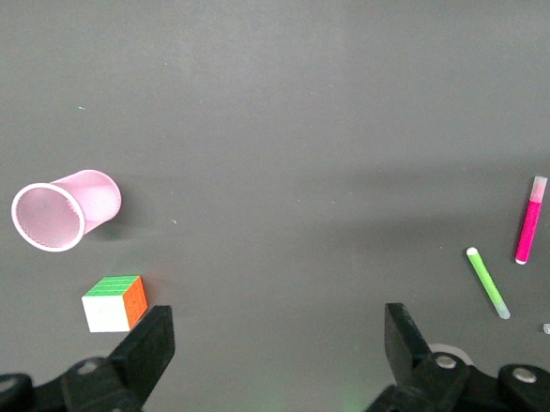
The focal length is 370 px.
Laterally, the small colour cube at pixel column 115, row 304 lies away from the gripper tips by 258 mm left.
Pointing the fingers straight at the pink cup at pixel column 54, row 212 calls for a shift of 319 mm left and 6 mm up.
Along the gripper's pointing direction, the pink cup at pixel column 54, row 212 lies ahead of the fingertips by 314 mm.
The along-axis distance from the fingertips to the small colour cube at pixel column 115, row 304 works out to 341 mm.
